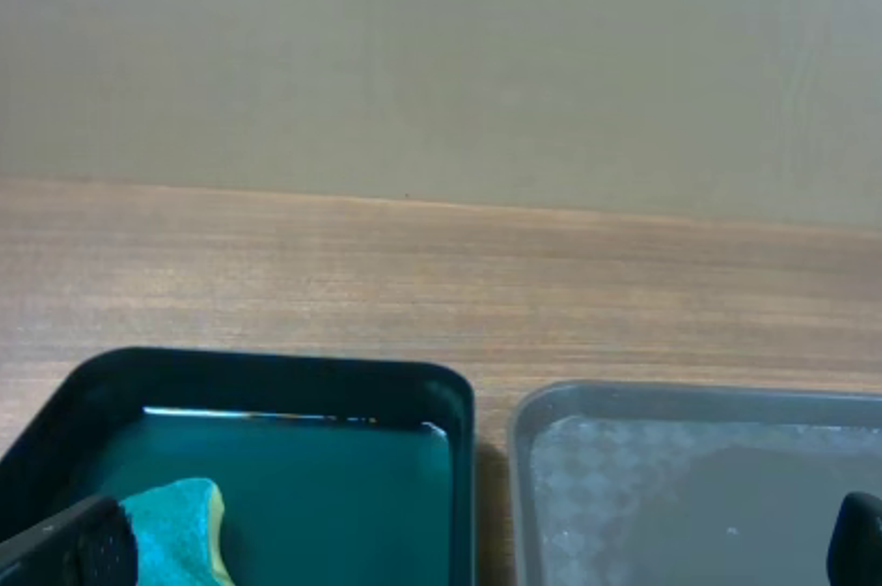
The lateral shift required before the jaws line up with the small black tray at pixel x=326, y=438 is 3.0 inches left.
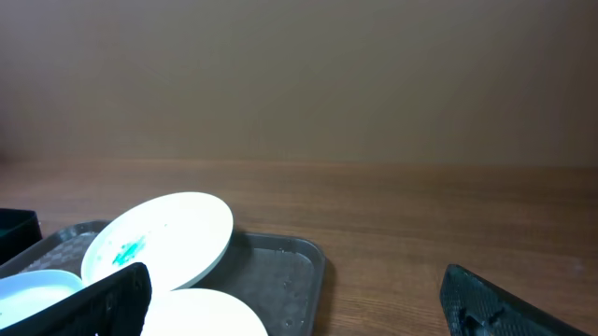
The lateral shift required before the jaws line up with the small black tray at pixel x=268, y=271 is 1.3 inches left.
